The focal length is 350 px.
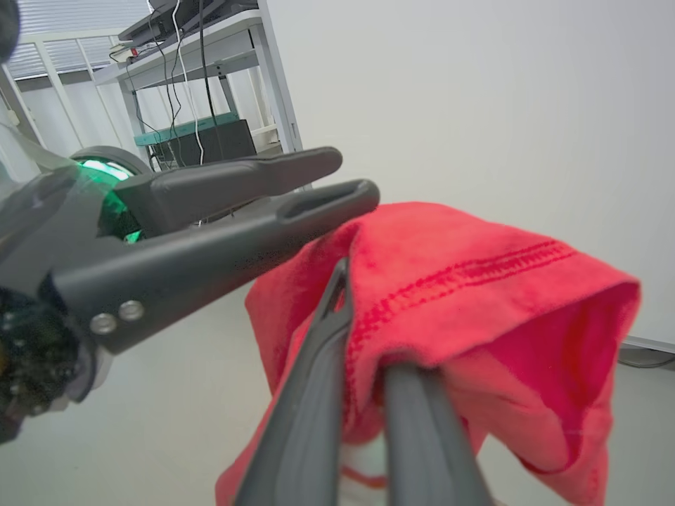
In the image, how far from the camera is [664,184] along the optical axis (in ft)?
1.492

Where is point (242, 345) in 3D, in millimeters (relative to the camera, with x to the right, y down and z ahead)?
(-261, 256, 971)

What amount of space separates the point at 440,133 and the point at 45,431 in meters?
1.129

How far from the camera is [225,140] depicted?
6.297 feet

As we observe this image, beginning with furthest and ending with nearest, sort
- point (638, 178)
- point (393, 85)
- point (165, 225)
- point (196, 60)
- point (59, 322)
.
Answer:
1. point (196, 60)
2. point (393, 85)
3. point (638, 178)
4. point (165, 225)
5. point (59, 322)

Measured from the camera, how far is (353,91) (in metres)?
0.697

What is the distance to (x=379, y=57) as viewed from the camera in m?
0.630

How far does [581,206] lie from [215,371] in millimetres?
892

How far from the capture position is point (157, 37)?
1.230 metres

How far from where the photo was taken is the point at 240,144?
2.001m

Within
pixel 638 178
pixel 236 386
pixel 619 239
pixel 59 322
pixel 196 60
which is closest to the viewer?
pixel 59 322

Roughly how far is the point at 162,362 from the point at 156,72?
1.093 meters

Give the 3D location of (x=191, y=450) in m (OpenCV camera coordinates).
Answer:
(-0.293, 0.397, 0.707)

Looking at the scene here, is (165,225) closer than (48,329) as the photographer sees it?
No

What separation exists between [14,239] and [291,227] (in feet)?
0.203

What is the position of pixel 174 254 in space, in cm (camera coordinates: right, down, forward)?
(-3.9, 0.0, 8.4)

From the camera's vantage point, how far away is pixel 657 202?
470 millimetres

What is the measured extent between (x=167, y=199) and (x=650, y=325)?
0.766 metres

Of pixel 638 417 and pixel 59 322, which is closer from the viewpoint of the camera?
pixel 59 322

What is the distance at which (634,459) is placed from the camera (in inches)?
18.96

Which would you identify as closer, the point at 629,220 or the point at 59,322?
the point at 59,322

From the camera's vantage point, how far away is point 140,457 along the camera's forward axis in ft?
2.368
